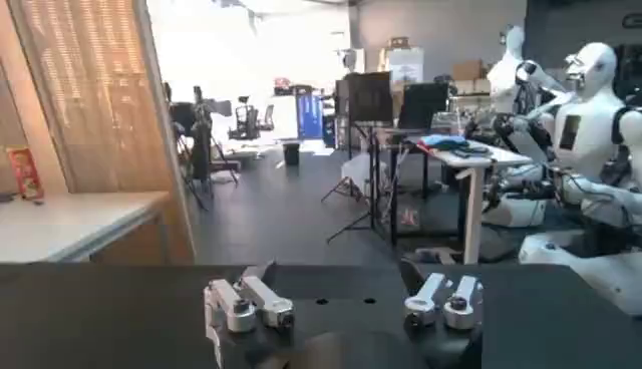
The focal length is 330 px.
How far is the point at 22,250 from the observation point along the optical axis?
2.787ft

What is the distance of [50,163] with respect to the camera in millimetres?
1464

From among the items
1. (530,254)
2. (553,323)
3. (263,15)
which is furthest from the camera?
(263,15)

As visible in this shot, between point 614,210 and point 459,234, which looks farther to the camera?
point 459,234

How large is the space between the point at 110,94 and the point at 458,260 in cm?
214.0

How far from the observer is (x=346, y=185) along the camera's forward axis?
4038 millimetres

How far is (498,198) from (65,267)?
6.384ft

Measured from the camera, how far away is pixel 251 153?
5.829 meters

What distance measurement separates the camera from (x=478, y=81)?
22.910 feet

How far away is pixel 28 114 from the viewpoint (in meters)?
1.430

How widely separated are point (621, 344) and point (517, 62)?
263.8 centimetres

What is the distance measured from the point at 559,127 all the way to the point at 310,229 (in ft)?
6.317

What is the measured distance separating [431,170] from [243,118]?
367.6cm

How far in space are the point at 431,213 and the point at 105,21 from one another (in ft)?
9.173

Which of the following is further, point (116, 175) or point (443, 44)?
point (443, 44)

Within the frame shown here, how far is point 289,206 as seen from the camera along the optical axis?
3.547m

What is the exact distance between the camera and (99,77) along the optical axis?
1.350 meters

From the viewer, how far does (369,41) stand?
22.230 ft

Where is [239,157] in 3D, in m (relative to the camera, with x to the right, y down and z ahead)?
(-1.459, -0.539, 5.664)

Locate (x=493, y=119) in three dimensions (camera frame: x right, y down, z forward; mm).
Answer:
(1433, -586, 2751)

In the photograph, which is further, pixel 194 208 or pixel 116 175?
pixel 194 208

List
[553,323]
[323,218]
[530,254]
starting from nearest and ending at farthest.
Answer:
1. [553,323]
2. [530,254]
3. [323,218]

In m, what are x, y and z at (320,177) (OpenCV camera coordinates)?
(-0.044, -0.156, 4.611)
